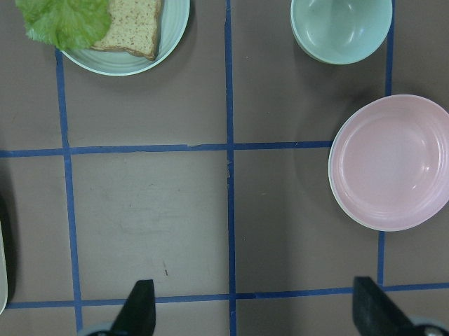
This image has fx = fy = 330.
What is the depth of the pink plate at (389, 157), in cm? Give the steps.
Physical size ~ 20.0 cm
Edges: (388, 96), (388, 230)
Apparent size = 230 - 96 = 134 px
Distance from the camera = focal length * physical size / apparent size = 330 * 20.0 / 134 = 49.3 cm
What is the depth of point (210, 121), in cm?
48.6
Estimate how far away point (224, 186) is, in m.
0.499
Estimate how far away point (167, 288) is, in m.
0.513
